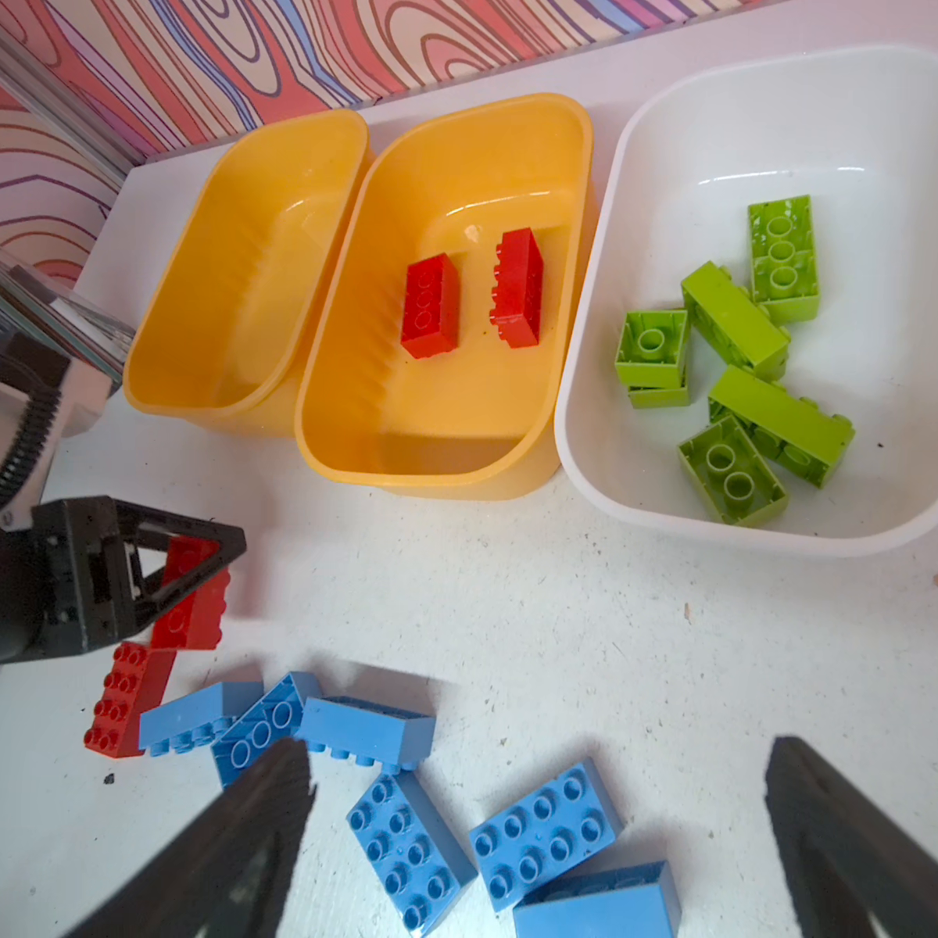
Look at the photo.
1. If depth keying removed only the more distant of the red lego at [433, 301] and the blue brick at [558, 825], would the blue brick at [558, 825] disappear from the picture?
no
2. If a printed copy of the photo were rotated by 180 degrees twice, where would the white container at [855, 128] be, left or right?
right
